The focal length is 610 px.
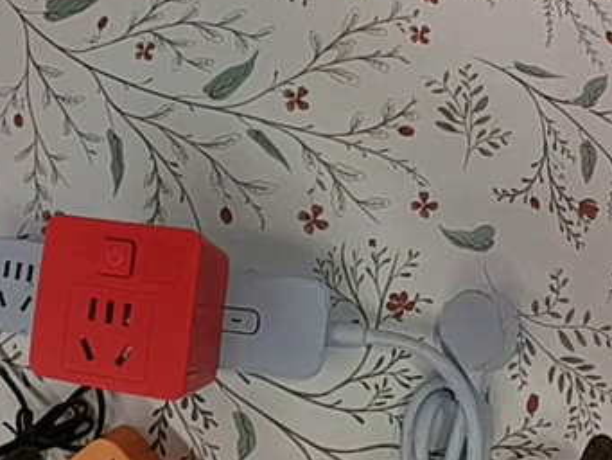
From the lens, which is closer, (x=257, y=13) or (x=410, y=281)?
(x=410, y=281)

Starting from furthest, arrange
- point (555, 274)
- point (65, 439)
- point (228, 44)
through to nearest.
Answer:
point (228, 44), point (555, 274), point (65, 439)

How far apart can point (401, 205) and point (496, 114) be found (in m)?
0.071

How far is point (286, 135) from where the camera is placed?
30.2 cm

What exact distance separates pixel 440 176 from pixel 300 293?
9.4 cm

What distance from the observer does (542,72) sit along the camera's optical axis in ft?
1.006

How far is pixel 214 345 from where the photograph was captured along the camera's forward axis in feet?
0.776

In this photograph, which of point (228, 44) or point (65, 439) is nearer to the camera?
point (65, 439)

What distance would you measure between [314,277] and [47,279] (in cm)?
12.8

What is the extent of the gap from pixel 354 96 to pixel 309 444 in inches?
6.79

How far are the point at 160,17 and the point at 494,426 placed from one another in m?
0.274

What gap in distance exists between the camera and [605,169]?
0.297m

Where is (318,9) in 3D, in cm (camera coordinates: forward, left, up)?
(31.4, -0.7, 11.8)

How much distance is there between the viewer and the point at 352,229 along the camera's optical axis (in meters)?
0.294

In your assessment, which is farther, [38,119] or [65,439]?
[38,119]

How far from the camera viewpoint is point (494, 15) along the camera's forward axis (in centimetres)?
31.2

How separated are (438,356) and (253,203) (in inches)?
4.47

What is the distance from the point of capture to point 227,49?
310 mm

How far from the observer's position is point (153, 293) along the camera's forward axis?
202mm

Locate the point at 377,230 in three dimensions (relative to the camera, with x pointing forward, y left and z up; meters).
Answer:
(0.293, -0.034, -0.001)

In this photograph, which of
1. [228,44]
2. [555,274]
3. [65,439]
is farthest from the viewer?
[228,44]

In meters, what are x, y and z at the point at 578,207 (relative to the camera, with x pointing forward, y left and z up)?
(0.294, -0.140, 0.010)

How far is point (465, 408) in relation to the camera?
24.7 cm
